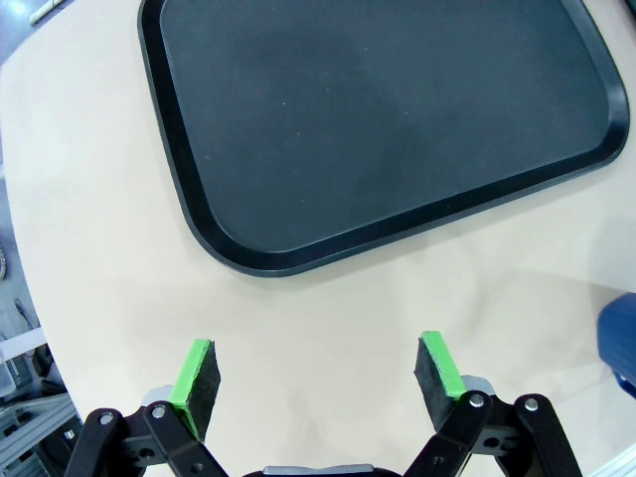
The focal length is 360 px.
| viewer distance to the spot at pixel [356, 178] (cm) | 22.1 |
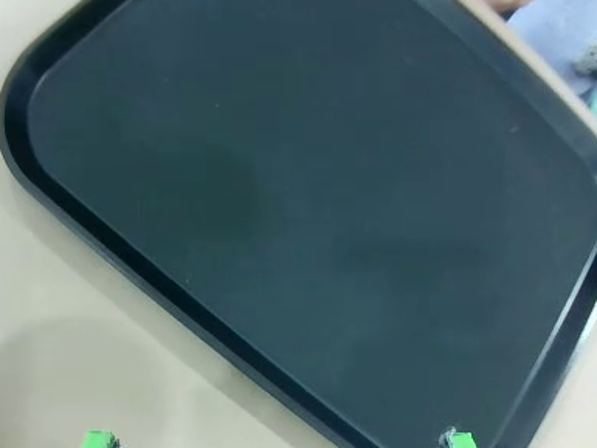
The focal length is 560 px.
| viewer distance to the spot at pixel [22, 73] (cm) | 26.3 |
